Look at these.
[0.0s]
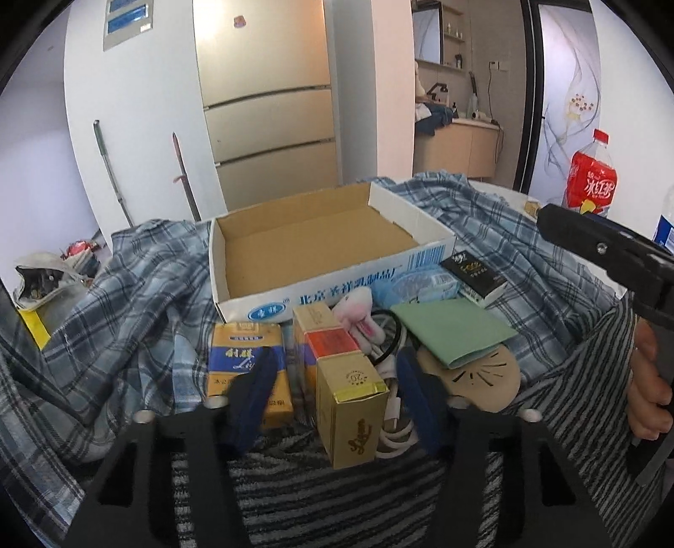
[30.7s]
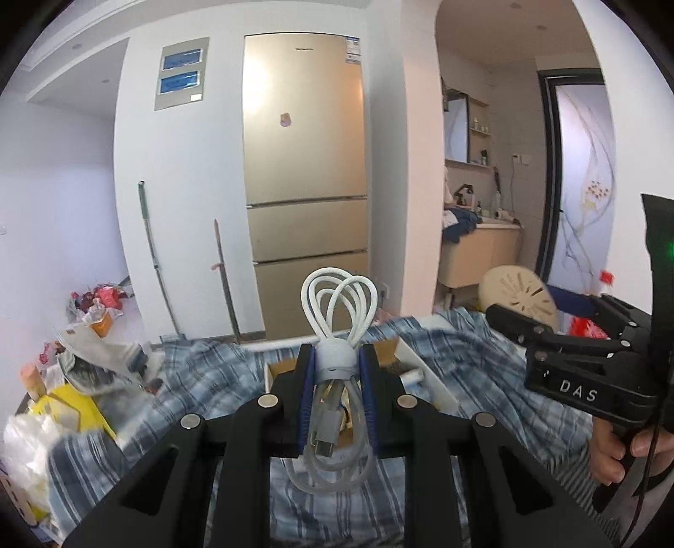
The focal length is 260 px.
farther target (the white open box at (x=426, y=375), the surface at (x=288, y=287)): surface at (x=288, y=287)
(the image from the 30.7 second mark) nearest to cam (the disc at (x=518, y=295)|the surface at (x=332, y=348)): surface at (x=332, y=348)
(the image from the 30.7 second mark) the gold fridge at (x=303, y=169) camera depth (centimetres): 97.1
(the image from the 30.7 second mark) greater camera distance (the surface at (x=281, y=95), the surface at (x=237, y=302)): surface at (x=237, y=302)
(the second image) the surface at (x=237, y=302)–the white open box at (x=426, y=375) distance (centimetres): 148.0
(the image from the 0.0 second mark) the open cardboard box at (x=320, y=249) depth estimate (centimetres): 30.4
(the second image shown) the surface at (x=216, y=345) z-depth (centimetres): 44.5
